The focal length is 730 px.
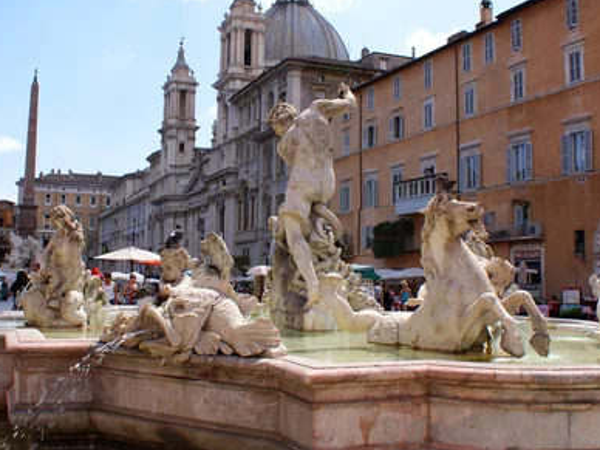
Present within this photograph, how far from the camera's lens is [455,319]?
16.0 ft

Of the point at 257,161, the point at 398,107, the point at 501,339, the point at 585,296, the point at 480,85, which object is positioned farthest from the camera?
the point at 257,161

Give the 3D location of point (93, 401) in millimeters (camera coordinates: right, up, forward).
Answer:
(-1402, -1196, 4974)

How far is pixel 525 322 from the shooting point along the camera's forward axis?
8.83m

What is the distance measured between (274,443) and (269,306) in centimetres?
411

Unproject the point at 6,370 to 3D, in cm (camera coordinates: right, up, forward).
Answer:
(-219, -109, 548)

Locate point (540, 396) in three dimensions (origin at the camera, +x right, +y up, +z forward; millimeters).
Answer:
(1196, -853, 3620)

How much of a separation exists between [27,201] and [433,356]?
37566 millimetres

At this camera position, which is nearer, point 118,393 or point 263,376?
point 263,376

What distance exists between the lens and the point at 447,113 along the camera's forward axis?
35746 millimetres

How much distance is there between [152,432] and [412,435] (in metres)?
1.73

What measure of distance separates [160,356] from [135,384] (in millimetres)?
392

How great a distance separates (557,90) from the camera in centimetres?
2888

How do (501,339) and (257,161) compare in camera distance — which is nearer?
(501,339)

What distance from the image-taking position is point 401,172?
39113mm

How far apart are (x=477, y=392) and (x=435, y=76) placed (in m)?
34.7

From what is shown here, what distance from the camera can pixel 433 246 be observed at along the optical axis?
5.13m

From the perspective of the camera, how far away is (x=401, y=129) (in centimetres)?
3952

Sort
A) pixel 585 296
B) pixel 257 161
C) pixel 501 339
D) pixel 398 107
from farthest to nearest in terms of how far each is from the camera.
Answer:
1. pixel 257 161
2. pixel 398 107
3. pixel 585 296
4. pixel 501 339

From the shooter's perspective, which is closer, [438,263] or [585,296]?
[438,263]

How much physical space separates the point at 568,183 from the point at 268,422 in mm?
26310

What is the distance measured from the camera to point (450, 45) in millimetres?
35255

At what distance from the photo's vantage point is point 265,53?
7323 cm
